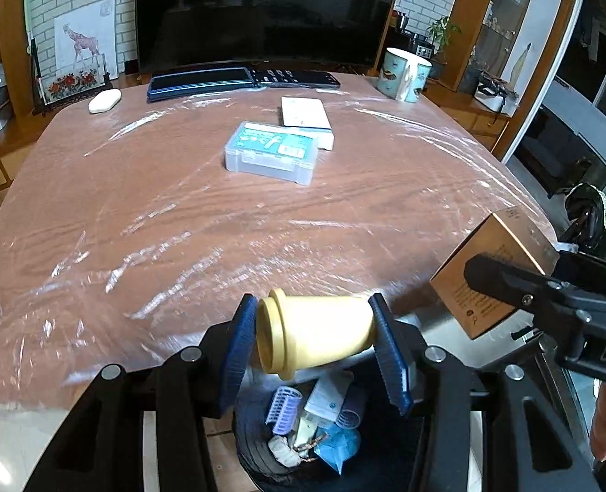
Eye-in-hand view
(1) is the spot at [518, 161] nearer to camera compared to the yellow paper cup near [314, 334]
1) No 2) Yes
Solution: 1)
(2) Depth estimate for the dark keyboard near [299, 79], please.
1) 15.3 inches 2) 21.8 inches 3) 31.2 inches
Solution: 1)
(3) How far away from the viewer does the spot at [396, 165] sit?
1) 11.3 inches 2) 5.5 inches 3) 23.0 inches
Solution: 1)
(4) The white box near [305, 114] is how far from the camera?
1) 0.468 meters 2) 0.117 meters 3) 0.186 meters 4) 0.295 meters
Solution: 4)
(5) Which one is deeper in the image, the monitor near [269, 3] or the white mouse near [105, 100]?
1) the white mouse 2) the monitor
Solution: 2)
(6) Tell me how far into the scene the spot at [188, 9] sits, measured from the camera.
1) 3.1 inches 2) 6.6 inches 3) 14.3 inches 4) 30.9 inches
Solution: 4)
